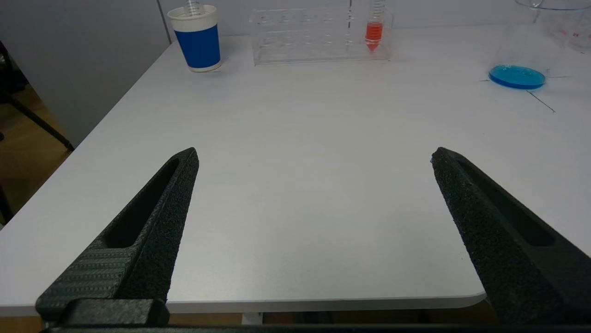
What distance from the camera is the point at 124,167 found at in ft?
1.12

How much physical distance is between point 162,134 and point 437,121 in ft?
1.16

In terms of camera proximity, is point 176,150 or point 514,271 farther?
point 176,150

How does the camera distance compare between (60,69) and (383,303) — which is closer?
(383,303)

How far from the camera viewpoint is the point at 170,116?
0.42 metres

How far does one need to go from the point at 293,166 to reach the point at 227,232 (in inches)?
4.05

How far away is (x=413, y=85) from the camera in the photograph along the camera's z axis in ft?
1.47

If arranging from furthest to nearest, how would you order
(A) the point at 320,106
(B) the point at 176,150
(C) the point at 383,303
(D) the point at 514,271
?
(A) the point at 320,106
(B) the point at 176,150
(C) the point at 383,303
(D) the point at 514,271

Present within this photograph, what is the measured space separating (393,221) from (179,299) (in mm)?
184

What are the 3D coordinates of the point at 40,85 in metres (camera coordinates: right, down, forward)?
(-0.705, -0.221, 0.825)

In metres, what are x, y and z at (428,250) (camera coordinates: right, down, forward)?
(0.109, 0.069, 0.237)

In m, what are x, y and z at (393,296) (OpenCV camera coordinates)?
(0.072, 0.094, 0.211)

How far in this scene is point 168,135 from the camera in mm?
386

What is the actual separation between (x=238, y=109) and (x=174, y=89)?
0.465 feet

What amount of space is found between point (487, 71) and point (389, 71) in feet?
0.50

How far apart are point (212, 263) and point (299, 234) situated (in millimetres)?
76

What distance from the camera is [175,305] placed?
8.70 inches

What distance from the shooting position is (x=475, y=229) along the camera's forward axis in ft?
0.30

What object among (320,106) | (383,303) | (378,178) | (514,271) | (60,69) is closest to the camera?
(514,271)

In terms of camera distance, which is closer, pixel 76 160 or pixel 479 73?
pixel 76 160

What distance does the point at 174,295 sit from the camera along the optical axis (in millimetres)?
222

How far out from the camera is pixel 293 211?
0.28m

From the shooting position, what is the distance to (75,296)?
62mm
